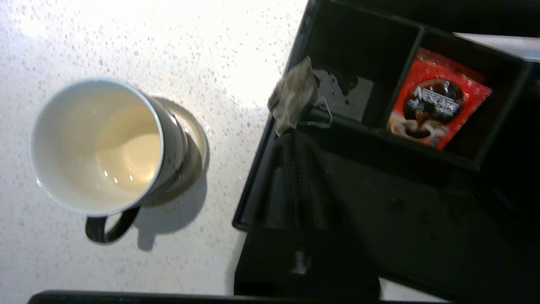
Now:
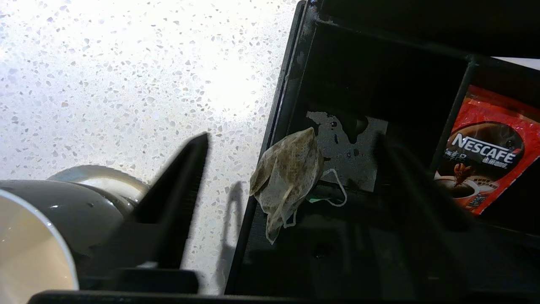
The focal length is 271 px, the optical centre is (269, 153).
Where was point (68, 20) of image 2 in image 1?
out of view
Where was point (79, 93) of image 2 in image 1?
[147, 46]
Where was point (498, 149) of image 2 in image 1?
[446, 99]
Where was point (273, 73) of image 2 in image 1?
[289, 41]
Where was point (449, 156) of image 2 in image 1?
[412, 104]
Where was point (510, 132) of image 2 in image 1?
[455, 87]
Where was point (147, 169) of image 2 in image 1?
[191, 105]
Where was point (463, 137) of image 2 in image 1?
[422, 89]
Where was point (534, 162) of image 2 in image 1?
[472, 111]
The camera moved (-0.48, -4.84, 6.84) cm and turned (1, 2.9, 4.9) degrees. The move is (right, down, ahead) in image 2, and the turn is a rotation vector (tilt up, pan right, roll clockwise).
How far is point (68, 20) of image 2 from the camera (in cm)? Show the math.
Match in image 1: out of view, so can't triangulate
Depth by eye ≈ 20.5 cm
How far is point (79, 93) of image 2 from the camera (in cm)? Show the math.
Match in image 1: (147, 46)
Lens distortion: small
Corrected for the turn = (147, 46) rotated by (-1, -2.9, -4.9) degrees = (122, 60)
Disparity in x = 122 - 79 = 43 px
Pixels from centre = 122 - 269 = -147 px
Depth = (focal length · move right - pixels from centre · move ahead) / disparity = (271 · (-0.48) - (-147) · 6.84) / 43 = (-130.08 - (-1005.48)) / 43 = 875.4 / 43 = 20.4 cm
